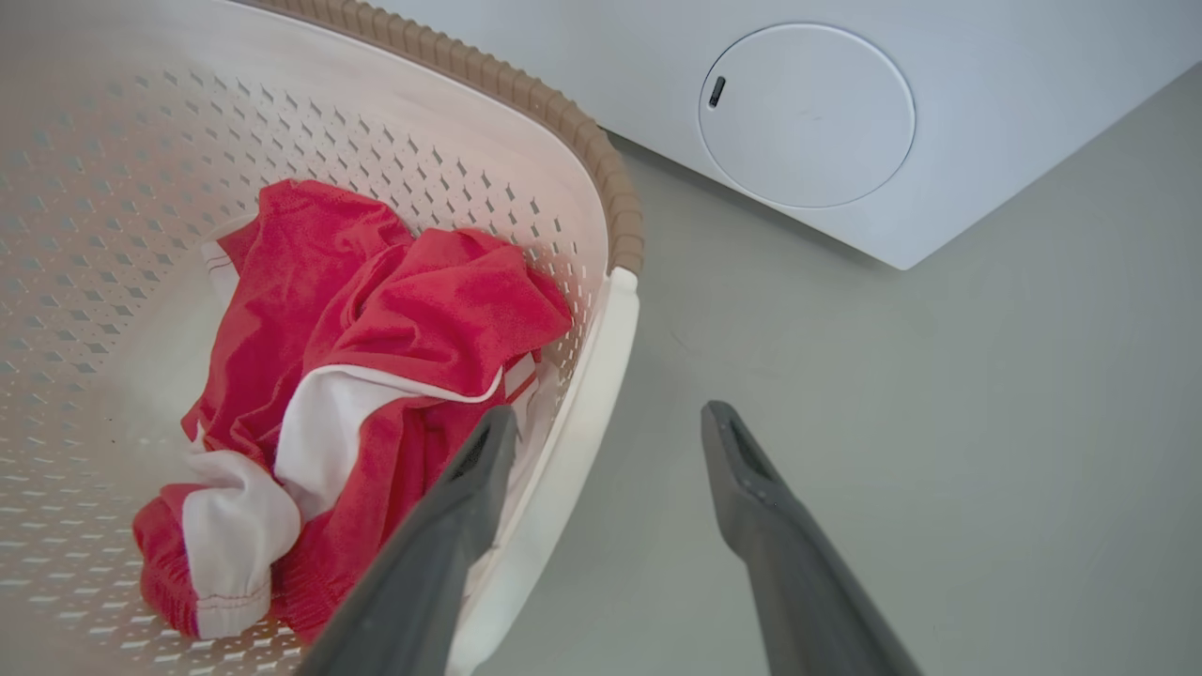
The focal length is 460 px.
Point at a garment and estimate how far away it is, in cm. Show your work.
Position in the image: (386, 330)
Edges: (142, 575), (446, 231)
Apparent span = √((446 − 142)² + (575 − 231)²) = 459 px
Actual span ≈ 17.8 cm
Depth = focal length × actual span / apparent span = 460 × 17.8 / 459 = 17.8 cm
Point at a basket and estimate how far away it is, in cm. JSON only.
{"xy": [181, 101], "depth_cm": 21.1}
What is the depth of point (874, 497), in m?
0.279
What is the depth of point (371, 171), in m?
0.230
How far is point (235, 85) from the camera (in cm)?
20.4
